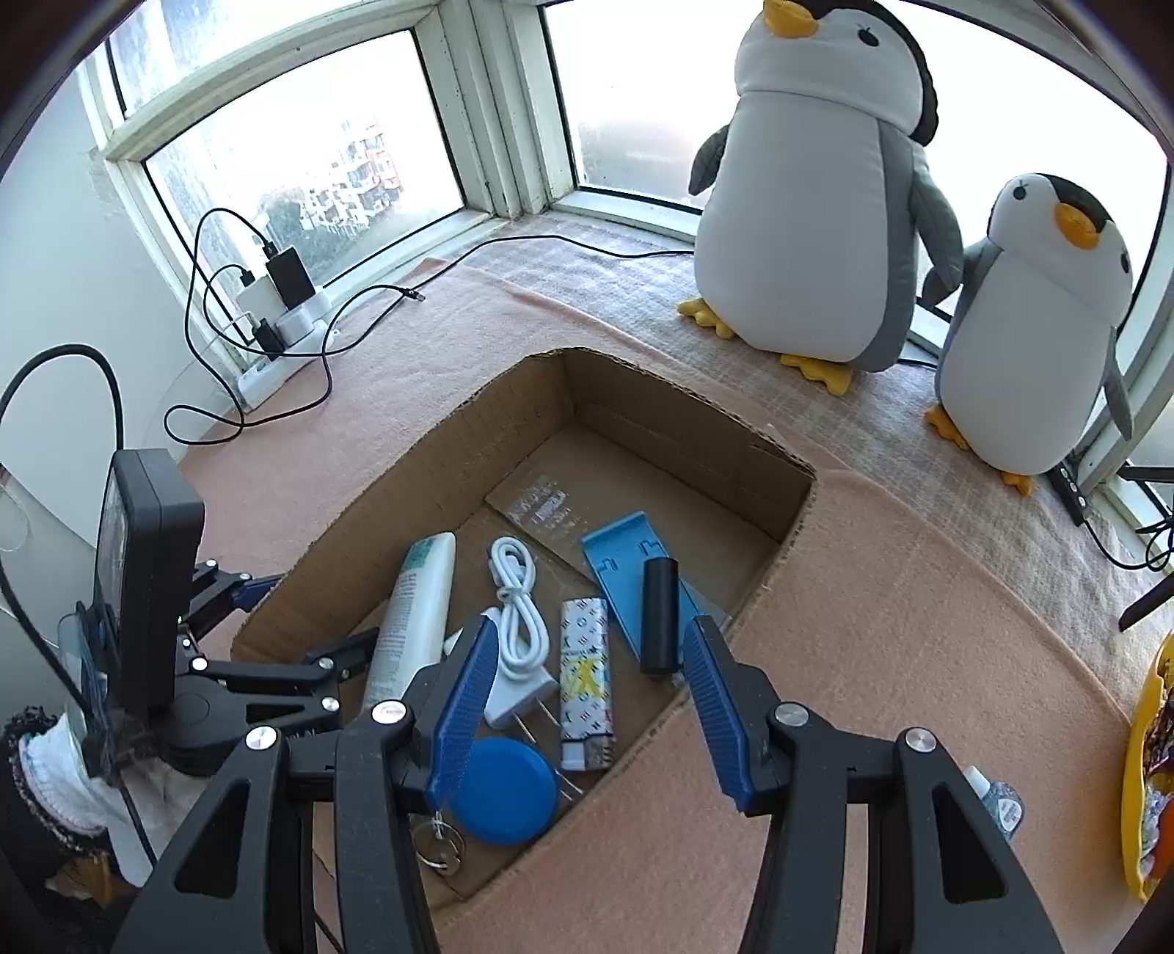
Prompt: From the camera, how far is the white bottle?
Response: 7.6 inches

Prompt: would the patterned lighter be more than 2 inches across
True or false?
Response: False

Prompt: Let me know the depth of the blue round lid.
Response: 6.3 inches

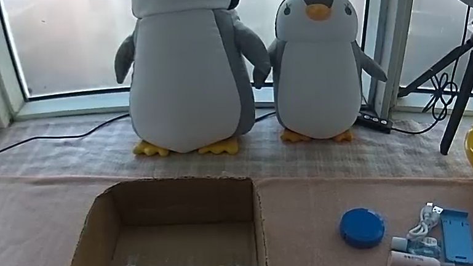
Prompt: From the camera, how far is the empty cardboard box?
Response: 13.0 inches

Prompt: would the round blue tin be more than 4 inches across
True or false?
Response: False

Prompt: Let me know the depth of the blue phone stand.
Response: 15.7 inches

